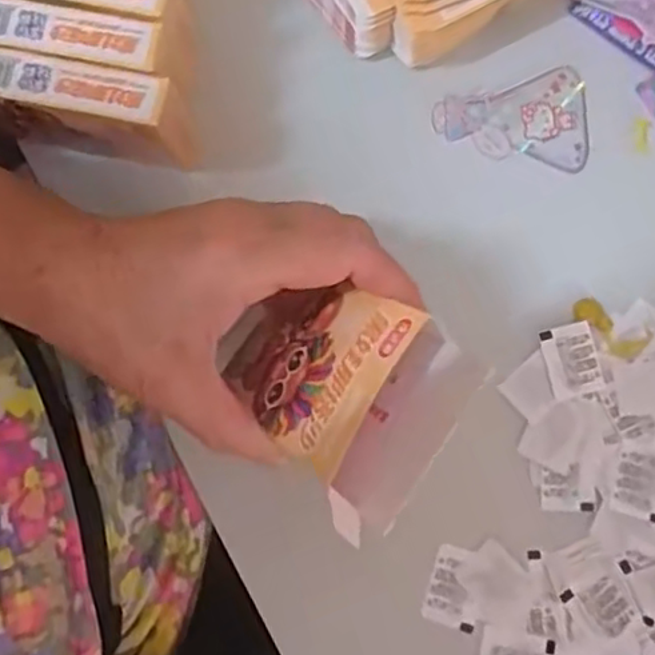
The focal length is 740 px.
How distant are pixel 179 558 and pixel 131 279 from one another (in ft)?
0.450

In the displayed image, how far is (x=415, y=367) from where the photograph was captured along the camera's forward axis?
271 millimetres

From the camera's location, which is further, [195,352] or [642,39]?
[642,39]

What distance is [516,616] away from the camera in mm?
329

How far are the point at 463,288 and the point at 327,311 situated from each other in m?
0.080

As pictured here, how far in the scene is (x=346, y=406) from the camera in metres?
0.254

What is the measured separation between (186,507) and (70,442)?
0.068m

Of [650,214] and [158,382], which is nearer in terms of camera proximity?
[158,382]

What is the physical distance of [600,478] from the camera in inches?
13.08

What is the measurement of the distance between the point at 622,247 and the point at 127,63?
0.779 ft

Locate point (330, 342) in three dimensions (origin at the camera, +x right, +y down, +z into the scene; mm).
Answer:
(1, 5, 277)

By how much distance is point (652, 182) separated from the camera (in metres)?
0.350

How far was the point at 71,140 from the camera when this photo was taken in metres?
0.326

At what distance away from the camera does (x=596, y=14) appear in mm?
353

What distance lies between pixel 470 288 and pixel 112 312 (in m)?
0.164

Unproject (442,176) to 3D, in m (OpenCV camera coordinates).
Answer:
(0.055, -0.073, 0.350)

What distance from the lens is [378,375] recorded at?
25.2cm

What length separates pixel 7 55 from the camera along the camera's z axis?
0.289 metres

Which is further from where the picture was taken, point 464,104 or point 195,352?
point 464,104

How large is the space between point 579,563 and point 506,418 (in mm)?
68

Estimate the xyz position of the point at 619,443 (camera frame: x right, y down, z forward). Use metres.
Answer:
(0.130, 0.051, 0.333)
